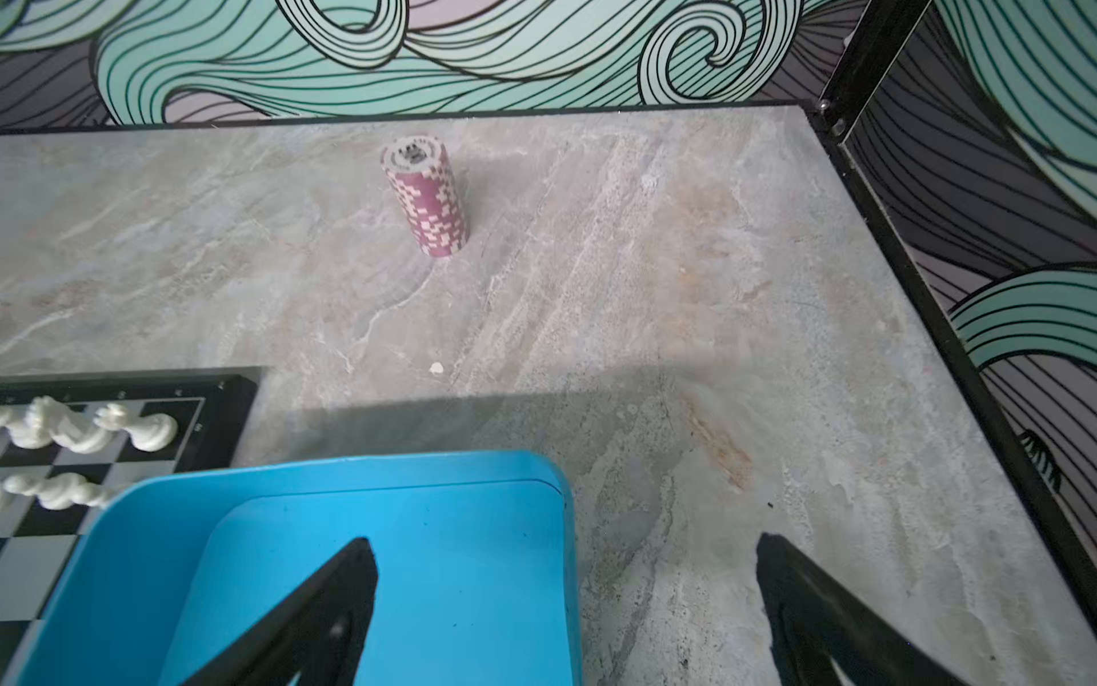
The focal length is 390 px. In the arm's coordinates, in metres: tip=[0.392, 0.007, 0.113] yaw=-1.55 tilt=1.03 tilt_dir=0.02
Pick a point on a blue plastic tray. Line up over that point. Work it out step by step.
Blue plastic tray: pixel (203, 546)
Going straight down, the gripper lands at: (559, 577)
Error right in the image ≈ -0.175 m
Error up in the image ≈ 0.014 m
Image right, in the arm's axes = (cos(yaw), sin(yaw)) = (cos(-1.55), sin(-1.55)) = (0.021, -1.000)
Image up, in the arm's axes = (-sin(yaw), cos(yaw)) = (1.000, 0.021)
Move = error right × image right + error up × image up = -0.175 × (0.021, -1.000) + 0.014 × (1.000, 0.021) = (0.010, 0.175) m
New position = tip + move = (0.392, 0.007) + (0.010, 0.175) = (0.402, 0.182) m
Length of the move = √(0.010² + 0.175²) = 0.175 m
Already lined up (within 0.02 m)? 0.175 ≥ 0.02, so no
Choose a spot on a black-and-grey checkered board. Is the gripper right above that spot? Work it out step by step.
Black-and-grey checkered board: pixel (207, 401)
Going straight down, the gripper lands at: (559, 577)
Error right in the image ≈ -0.195 m
Error up in the image ≈ 0.081 m
Image right, in the arm's axes = (cos(yaw), sin(yaw)) = (cos(-1.55), sin(-1.55)) = (0.021, -1.000)
Image up, in the arm's axes = (-sin(yaw), cos(yaw)) = (1.000, 0.021)
Move = error right × image right + error up × image up = -0.195 × (0.021, -1.000) + 0.081 × (1.000, 0.021) = (0.077, 0.197) m
New position = tip + move = (0.392, 0.007) + (0.077, 0.197) = (0.469, 0.204) m
Length of the move = √(0.077² + 0.197²) = 0.212 m
Lined up (within 0.02 m)? 0.212 ≥ 0.02, so no
